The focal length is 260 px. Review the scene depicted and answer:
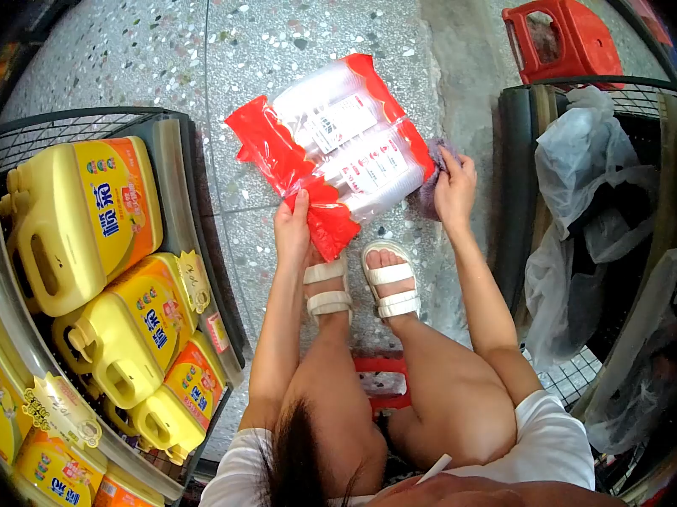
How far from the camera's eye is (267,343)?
0.35m

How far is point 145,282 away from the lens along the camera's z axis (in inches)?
12.60

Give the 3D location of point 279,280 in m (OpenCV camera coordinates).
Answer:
(-0.087, 0.040, 0.374)

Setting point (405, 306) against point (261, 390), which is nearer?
point (261, 390)

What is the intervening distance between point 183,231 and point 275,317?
0.23 metres

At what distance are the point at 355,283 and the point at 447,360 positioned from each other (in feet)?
1.11

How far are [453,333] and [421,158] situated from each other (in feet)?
1.83

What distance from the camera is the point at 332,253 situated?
16.72 inches

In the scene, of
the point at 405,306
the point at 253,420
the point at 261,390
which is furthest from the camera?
the point at 405,306

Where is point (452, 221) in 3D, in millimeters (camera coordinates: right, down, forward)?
(174, -49, 368)

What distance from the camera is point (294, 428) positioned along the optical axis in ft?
0.69

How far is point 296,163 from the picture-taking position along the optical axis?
0.36m

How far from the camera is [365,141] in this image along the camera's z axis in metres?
0.36

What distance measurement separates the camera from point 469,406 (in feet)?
0.68

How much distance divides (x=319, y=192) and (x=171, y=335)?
1.132ft

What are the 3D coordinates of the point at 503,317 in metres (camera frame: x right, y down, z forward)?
(0.249, 0.095, 0.325)

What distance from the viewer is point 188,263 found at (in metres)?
0.42

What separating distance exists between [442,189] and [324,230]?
19.7 centimetres

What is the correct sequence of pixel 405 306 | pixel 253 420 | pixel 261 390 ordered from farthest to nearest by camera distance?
pixel 405 306 → pixel 261 390 → pixel 253 420

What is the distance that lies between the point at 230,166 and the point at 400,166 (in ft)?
1.17

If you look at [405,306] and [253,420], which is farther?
[405,306]

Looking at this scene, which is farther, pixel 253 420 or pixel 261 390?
pixel 261 390

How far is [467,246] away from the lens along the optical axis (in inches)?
14.09
